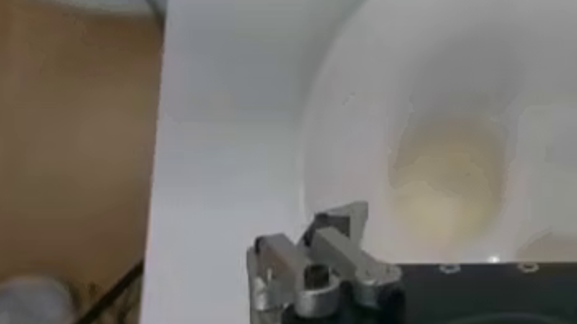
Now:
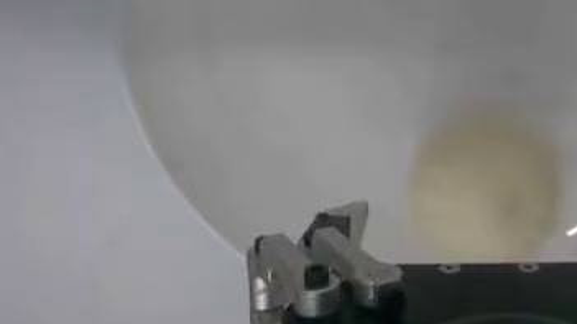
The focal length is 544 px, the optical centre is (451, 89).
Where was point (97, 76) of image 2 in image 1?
[267, 195]
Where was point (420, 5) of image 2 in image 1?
[513, 160]
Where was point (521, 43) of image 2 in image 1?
out of view
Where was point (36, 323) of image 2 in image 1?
out of view
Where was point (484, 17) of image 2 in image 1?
[561, 172]
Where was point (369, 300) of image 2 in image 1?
on the gripper
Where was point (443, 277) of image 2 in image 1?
on the gripper
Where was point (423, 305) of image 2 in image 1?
on the gripper
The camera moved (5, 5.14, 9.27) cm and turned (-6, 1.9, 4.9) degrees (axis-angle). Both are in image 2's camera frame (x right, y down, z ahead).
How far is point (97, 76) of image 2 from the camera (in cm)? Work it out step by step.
In image 1: (267, 195)
Lens distortion: small
Corrected for the turn = (267, 195) rotated by (6, -1.9, -4.9) degrees = (257, 154)
Disparity in x = 257 − 97 = 160 px
Pixels from centre = 257 − 451 = -194 px
Depth = (focal length × move right − pixels from centre × move ahead) / disparity = (544 × 5 − (-194) × 9.27) / 160 = (2720 − (-1798.38)) / 160 = 4518.38 / 160 = 28.2 cm
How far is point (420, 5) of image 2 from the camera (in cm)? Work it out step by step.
In image 1: (513, 160)
Lens distortion: small
Corrected for the turn = (513, 160) rotated by (6, -1.9, -4.9) degrees = (498, 98)
Disparity in y = 98 − 5 = 93 px
Pixels from centre = 98 − 89 = 9 px
Depth = (focal length × move down − pixels from centre × move ahead) / disparity = (544 × 5.14 − 9 × 9.27) / 93 = (2796.16 − 83.43) / 93 = 2712.73 / 93 = 29.2 cm
